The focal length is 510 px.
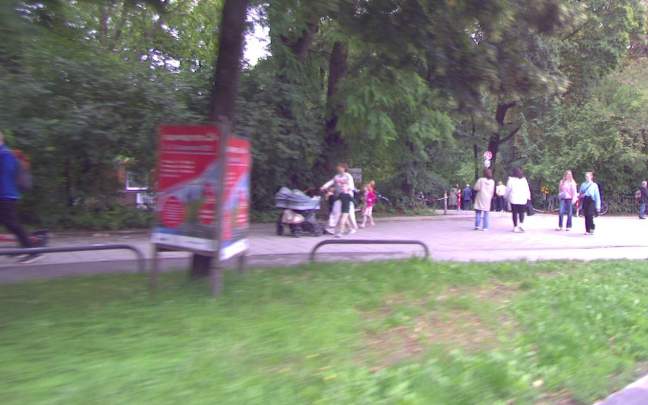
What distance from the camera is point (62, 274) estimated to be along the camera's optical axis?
19.8 ft

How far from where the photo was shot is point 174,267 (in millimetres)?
6549

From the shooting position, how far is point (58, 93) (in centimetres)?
1164

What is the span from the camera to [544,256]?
8.71 metres

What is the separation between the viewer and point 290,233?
1148cm

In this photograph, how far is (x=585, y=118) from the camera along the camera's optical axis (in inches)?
1064

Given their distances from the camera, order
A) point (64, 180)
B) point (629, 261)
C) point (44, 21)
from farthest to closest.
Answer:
point (64, 180), point (629, 261), point (44, 21)

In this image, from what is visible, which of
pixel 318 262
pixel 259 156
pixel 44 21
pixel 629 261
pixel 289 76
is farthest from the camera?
pixel 289 76

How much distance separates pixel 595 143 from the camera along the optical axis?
2326cm

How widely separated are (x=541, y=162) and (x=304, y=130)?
17813 millimetres

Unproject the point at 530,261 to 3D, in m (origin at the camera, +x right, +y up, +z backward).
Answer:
(3.32, -0.91, -7.87)

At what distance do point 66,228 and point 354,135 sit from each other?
24.5ft

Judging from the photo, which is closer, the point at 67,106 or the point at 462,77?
the point at 462,77

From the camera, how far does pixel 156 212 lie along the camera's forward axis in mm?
5605

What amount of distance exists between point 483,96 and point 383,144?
814cm

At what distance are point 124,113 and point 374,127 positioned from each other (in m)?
5.65

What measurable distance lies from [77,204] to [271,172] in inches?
175

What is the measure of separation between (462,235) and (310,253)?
4.53 metres

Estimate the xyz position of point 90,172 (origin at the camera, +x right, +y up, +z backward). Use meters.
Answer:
(-4.90, 0.64, -11.38)

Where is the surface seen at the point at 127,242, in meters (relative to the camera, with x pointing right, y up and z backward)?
(-2.30, -0.45, -6.32)

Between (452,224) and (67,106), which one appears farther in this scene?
(452,224)

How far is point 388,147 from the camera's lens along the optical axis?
1378 cm

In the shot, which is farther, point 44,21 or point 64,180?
point 64,180
